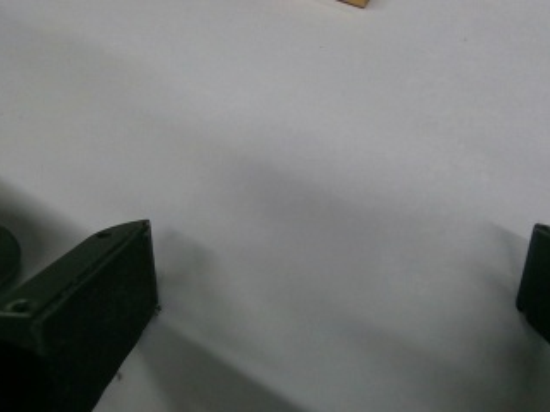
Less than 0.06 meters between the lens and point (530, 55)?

no

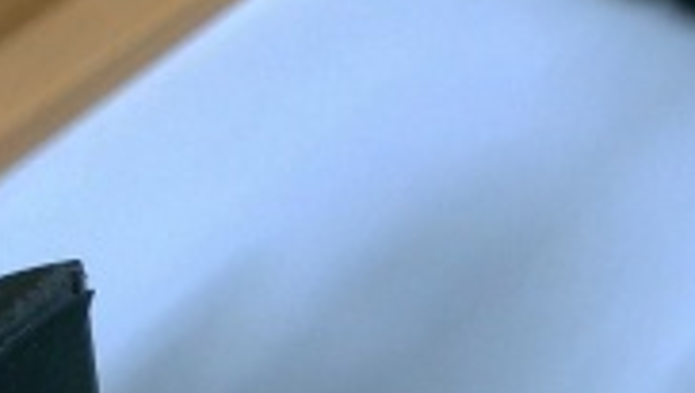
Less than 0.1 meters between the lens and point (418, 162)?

no

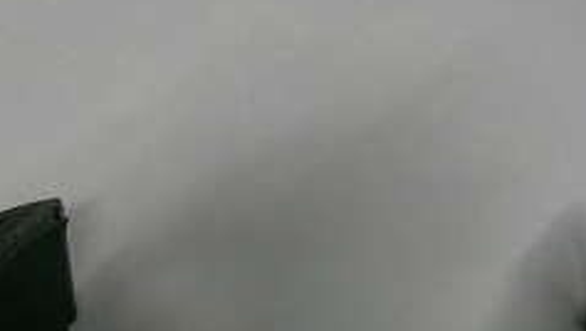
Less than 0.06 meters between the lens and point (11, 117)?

no

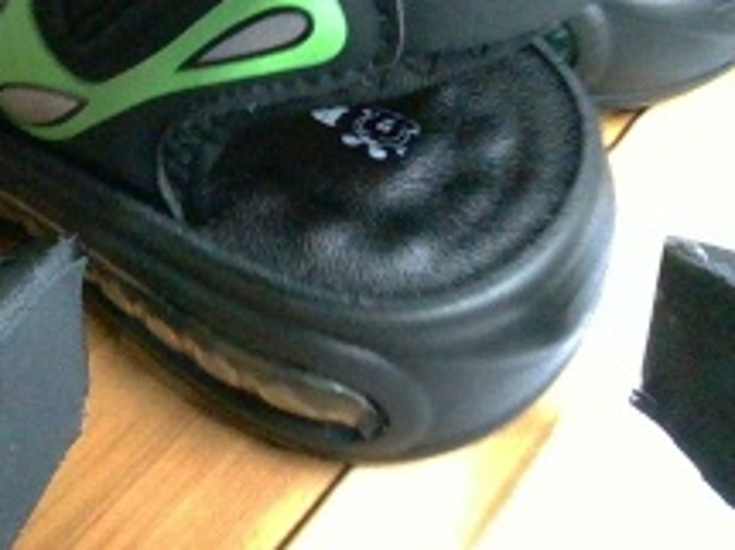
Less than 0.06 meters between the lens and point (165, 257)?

no

